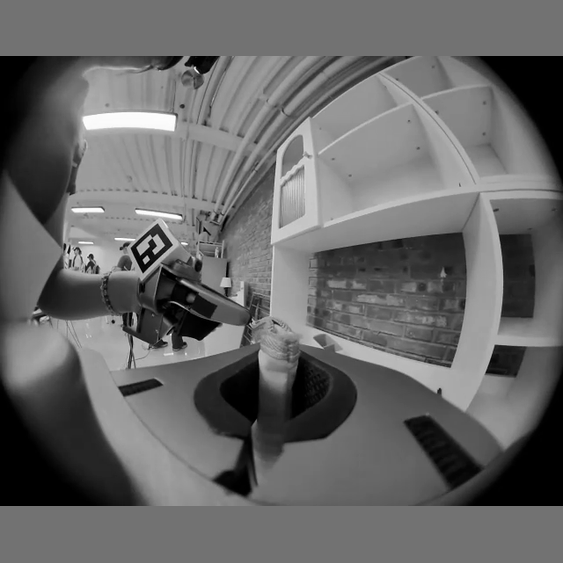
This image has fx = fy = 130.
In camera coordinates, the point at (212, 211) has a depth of 9.7 ft.
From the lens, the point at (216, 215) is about 10.1 ft away.
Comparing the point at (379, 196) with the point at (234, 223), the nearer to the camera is the point at (379, 196).
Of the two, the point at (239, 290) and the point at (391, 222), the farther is the point at (239, 290).
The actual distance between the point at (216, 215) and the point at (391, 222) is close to 12.2 ft.
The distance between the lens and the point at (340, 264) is 2.2 ft.
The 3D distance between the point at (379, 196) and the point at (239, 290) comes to 6.7 ft.
